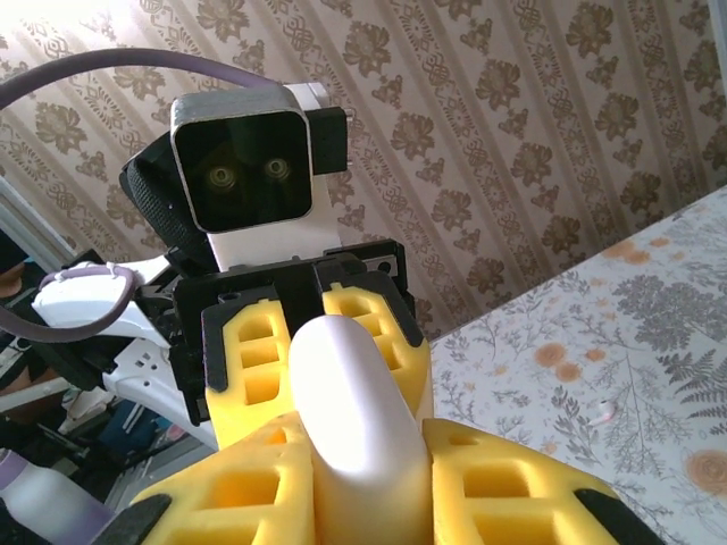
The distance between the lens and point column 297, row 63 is 24 in.
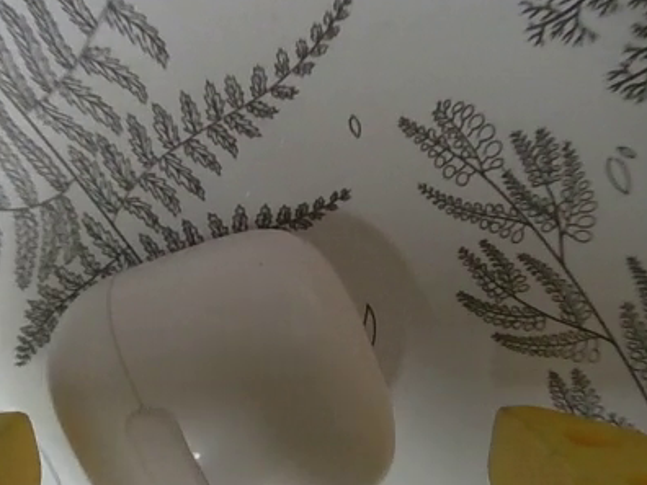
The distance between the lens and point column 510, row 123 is 4 in.
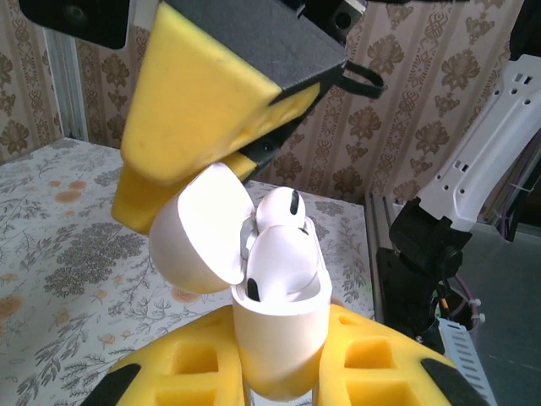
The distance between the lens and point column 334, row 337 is 3 in.
